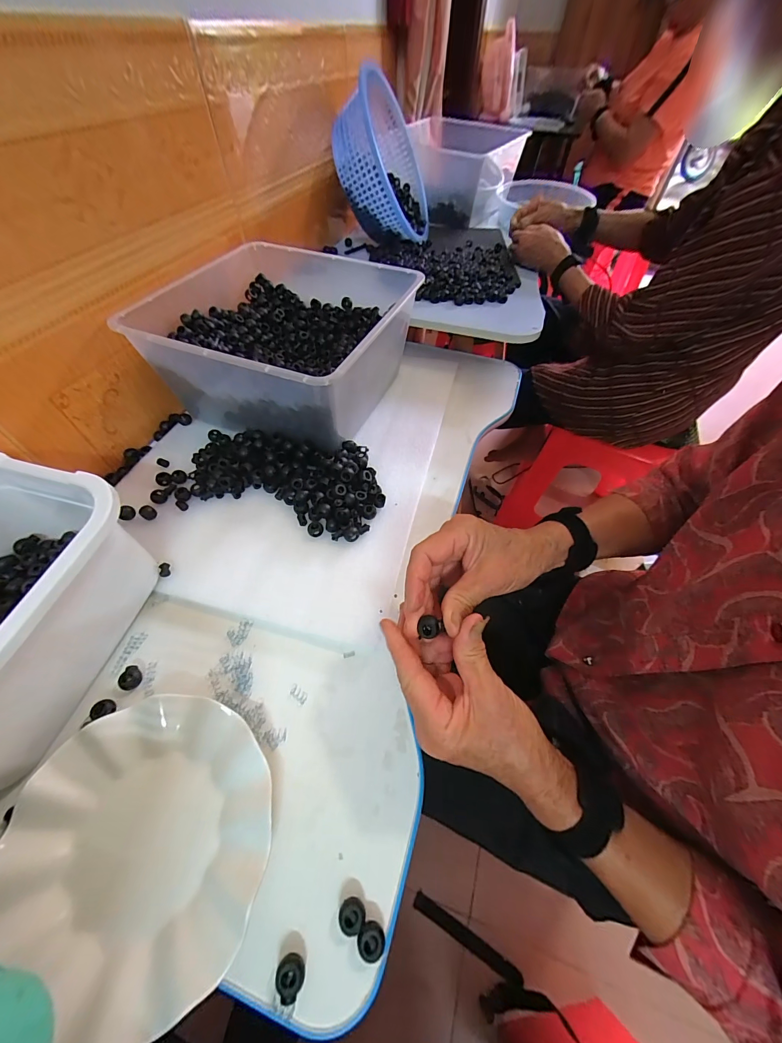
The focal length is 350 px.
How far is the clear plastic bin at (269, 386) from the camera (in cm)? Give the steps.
Opposite edges: (112, 317), (400, 367)
Physical size ~ 41.9 cm
Apparent size = sqrt((400 - 112)**2 + (367 - 317)**2) = 292 px
Depth = focal length * physical size / apparent size = 350 * 41.9 / 292 = 50.2 cm
